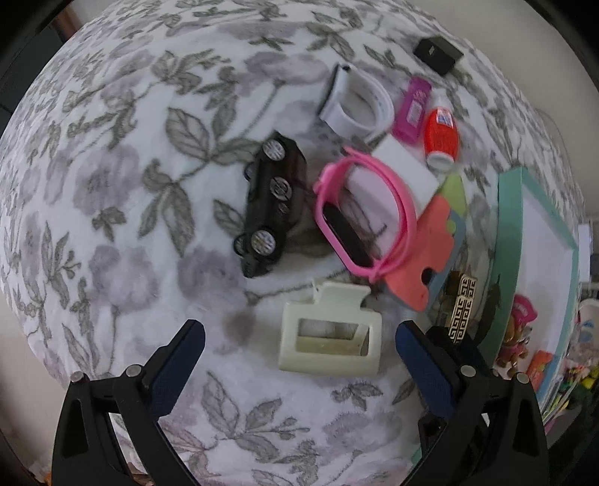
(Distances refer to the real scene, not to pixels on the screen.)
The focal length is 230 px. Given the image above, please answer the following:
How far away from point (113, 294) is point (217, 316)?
81mm

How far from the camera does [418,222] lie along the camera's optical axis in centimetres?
12.2

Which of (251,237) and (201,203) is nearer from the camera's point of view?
(251,237)

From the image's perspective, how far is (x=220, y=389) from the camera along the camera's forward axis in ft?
0.41

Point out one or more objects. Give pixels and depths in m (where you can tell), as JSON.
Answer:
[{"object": "white band", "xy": [356, 101]}, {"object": "coral-and-blue block", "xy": [431, 239], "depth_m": 0.121}, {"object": "pink wristband", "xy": [359, 209], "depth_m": 0.138}, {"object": "purple tube", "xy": [412, 108], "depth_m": 0.133}, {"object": "orange bottle", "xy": [442, 137], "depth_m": 0.127}, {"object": "black box", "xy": [438, 54]}]

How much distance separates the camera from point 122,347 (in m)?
0.12

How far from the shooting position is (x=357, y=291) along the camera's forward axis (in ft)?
0.35

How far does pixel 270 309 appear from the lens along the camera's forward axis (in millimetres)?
131

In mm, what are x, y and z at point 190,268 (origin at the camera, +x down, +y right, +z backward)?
(7, -65, -127)

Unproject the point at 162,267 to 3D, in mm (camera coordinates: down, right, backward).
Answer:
(7, -85, -125)

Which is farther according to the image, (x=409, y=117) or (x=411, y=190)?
(x=409, y=117)

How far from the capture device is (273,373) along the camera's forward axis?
0.13 metres

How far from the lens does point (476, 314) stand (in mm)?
146

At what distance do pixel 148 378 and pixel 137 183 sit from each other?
128mm

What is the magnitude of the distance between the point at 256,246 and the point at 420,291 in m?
0.10

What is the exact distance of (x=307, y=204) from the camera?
0.13m

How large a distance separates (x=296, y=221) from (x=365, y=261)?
44 millimetres
